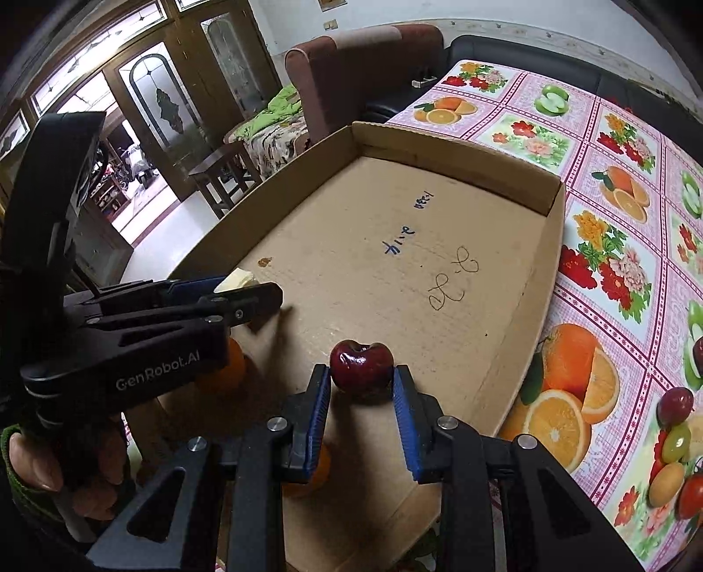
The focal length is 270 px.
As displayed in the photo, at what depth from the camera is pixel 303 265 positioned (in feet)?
0.603

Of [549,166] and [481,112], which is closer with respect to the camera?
[549,166]

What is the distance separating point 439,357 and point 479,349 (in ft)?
0.073

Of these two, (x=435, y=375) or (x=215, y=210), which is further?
(x=215, y=210)

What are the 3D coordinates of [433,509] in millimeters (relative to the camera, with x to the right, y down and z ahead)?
(26, 73, 73)

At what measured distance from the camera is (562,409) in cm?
10.5

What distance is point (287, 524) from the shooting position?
99 mm

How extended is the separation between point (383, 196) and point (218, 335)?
0.559ft

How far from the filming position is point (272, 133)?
1.489 metres

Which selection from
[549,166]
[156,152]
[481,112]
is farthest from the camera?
[156,152]

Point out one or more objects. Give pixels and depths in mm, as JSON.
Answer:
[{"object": "shallow cardboard tray", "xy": [457, 146], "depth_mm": 182}, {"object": "dark red apple", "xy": [361, 368], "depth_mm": 113}, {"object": "yellow block", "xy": [237, 278], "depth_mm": 151}]

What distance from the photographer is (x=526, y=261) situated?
152 millimetres

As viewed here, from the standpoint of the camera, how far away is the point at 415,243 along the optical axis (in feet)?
0.572

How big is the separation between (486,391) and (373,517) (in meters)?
0.080

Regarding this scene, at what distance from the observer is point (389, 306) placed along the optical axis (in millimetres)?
153

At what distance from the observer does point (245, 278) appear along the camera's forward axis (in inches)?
5.87

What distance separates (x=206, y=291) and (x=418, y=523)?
170mm

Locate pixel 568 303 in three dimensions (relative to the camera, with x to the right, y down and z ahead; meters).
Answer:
(0.133, 0.000, 0.134)
